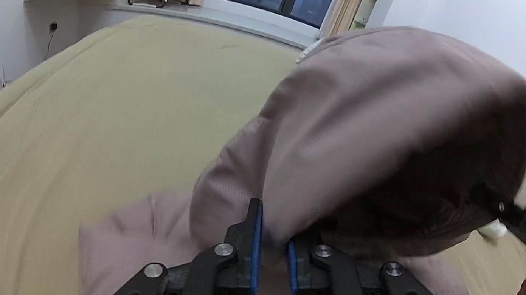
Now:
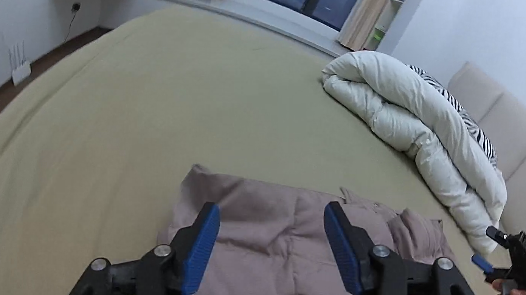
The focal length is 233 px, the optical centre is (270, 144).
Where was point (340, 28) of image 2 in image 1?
[319, 25]
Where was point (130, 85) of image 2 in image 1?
[84, 90]
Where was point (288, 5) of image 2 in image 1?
[265, 8]
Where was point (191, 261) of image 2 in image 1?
on the gripper
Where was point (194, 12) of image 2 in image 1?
[164, 19]
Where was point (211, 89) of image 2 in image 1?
[168, 86]
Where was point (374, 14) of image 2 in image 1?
[353, 7]
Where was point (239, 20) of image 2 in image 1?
[214, 25]
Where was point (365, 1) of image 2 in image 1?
out of view
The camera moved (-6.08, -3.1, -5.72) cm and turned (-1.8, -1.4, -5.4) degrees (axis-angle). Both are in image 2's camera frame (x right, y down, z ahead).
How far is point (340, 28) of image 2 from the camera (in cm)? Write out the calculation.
Same point in image 1: (319, 25)
Lens distortion: too large to triangulate
Depth ≈ 256.5 cm
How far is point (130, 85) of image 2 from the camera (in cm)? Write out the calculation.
Same point in image 1: (84, 90)
Lens distortion: too large to triangulate
Depth ≈ 40.3 cm
